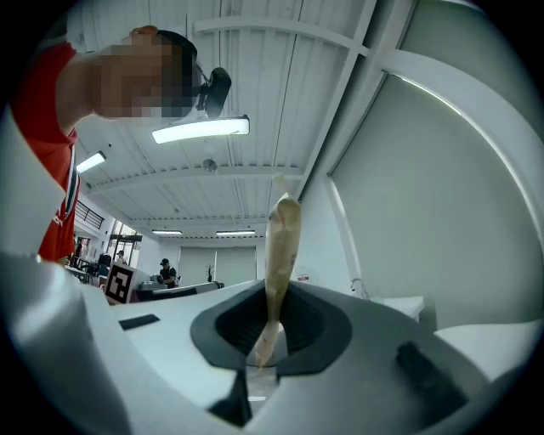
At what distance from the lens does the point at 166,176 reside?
1821 millimetres

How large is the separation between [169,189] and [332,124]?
323.8 centimetres

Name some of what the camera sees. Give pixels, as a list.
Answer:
- pouch [280, 247]

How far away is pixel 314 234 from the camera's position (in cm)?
215.0

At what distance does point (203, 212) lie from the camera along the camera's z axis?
329.2 centimetres

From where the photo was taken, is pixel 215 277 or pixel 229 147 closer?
pixel 229 147

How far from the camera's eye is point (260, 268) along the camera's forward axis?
190.13 inches

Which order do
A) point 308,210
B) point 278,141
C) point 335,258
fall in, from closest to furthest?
point 335,258, point 278,141, point 308,210

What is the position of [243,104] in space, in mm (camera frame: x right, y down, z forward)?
(-351, -1334, 1205)

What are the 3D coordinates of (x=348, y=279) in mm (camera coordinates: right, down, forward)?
(841, 694, 1223)

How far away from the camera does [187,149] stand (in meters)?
1.617

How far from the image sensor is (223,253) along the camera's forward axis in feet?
16.547

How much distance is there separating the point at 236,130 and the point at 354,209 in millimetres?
1640

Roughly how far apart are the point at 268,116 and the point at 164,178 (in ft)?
6.477

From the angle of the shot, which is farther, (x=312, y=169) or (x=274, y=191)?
(x=274, y=191)

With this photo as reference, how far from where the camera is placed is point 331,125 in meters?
1.428

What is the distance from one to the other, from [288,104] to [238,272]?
525.4 centimetres

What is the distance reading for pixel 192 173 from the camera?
1879 mm
